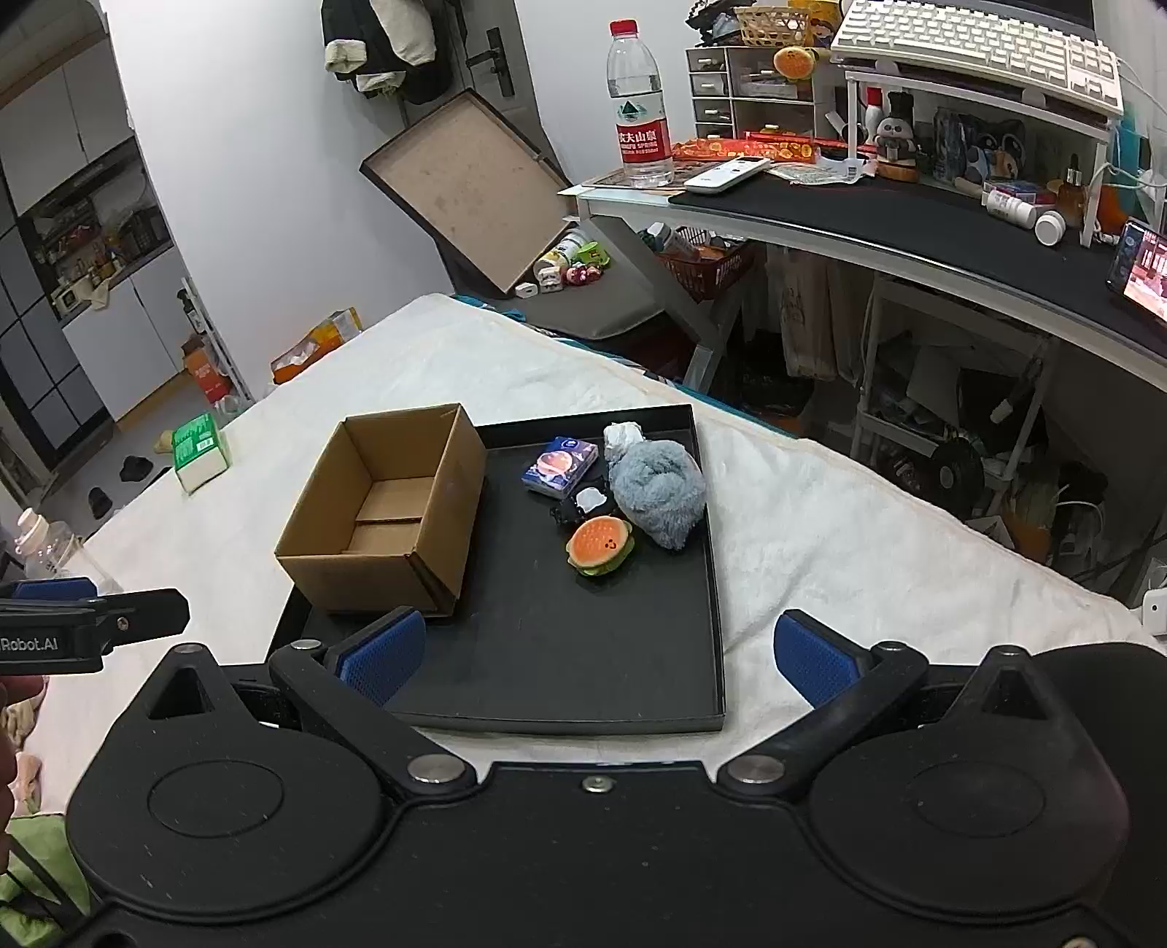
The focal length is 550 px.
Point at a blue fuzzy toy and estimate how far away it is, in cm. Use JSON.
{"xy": [658, 485], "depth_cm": 45.4}
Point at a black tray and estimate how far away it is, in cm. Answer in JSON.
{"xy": [540, 650], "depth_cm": 42.8}
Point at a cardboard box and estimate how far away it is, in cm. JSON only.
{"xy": [378, 528], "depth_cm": 55.0}
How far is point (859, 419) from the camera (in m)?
0.826
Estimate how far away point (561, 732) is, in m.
0.368
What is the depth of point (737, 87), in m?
0.638
